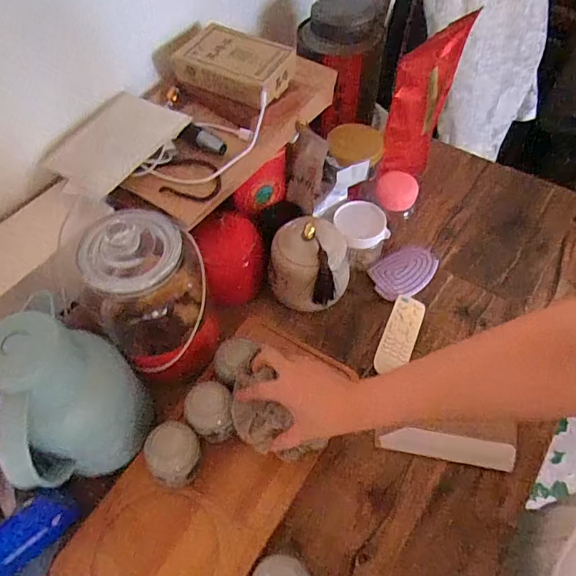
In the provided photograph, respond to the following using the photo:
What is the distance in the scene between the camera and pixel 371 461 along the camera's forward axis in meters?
0.596

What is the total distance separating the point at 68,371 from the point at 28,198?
259 mm

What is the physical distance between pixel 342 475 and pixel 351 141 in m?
0.530

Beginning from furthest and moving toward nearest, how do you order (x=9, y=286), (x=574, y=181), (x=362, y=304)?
(x=574, y=181)
(x=362, y=304)
(x=9, y=286)

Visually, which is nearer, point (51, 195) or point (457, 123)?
point (51, 195)

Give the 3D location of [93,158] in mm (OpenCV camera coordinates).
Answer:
(-246, -164, 581)

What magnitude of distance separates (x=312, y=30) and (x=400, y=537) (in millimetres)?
770

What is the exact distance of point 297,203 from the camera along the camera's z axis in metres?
0.735

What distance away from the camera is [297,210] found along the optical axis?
0.739 meters

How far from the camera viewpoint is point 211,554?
53.0 cm

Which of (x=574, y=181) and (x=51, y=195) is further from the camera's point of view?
(x=574, y=181)

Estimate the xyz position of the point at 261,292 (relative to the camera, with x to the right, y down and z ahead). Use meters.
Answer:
(-0.041, 0.008, 0.702)

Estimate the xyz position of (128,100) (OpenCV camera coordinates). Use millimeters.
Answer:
(-216, -253, 622)

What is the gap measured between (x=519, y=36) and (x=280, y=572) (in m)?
1.068

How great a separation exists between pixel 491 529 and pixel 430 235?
452 millimetres

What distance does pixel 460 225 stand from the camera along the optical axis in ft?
2.685

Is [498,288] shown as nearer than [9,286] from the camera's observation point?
No

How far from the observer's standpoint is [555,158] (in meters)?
1.242

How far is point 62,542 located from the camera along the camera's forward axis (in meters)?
0.551

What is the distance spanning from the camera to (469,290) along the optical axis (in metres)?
0.757

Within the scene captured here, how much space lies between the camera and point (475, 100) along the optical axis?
3.401ft

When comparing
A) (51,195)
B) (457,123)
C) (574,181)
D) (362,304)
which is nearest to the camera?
(51,195)

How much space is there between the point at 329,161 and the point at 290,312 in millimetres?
236
